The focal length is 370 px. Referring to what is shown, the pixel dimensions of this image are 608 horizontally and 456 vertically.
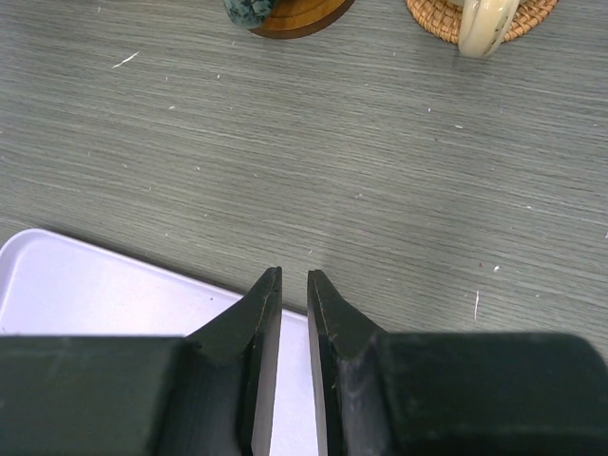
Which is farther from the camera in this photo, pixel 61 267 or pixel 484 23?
pixel 61 267

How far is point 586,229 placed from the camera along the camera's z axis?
213 mm

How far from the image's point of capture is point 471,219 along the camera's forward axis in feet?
0.744

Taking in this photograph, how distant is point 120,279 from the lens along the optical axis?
27.0cm

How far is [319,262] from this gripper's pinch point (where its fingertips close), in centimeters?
9.5

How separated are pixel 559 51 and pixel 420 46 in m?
0.082

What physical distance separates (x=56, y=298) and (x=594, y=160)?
1.226 ft

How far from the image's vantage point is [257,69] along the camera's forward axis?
268 mm

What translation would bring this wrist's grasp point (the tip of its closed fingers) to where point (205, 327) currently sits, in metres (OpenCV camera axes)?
(-0.020, 0.005, -0.062)

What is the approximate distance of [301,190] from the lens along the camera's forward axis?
25.1 cm

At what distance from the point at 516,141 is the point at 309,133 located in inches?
5.11

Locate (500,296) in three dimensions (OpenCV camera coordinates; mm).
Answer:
(119, 38, 219)

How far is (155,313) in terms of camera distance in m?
0.261

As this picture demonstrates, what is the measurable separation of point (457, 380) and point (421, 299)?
207 mm

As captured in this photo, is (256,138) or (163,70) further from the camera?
(163,70)

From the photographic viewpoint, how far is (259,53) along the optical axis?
0.884 ft

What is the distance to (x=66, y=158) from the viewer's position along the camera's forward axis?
0.968 feet

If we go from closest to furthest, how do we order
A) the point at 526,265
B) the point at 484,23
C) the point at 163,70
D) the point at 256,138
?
1. the point at 484,23
2. the point at 526,265
3. the point at 256,138
4. the point at 163,70

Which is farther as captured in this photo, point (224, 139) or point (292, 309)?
point (224, 139)

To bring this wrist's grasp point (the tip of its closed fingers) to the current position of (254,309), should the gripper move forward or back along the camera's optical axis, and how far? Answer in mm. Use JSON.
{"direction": "back", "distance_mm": 50}

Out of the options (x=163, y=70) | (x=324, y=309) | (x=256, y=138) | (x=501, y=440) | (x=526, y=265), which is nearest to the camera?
(x=501, y=440)

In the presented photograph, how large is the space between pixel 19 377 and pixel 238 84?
26.8 centimetres

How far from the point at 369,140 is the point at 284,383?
0.167m

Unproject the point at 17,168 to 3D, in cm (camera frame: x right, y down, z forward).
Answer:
(-23.2, -5.2, 30.4)

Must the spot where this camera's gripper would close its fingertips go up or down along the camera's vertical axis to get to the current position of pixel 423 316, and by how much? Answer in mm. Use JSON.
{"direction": "down", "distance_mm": 34}

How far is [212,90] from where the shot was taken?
0.899 ft

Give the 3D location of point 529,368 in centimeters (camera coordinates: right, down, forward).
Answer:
(2.0, 1.2, 3.2)
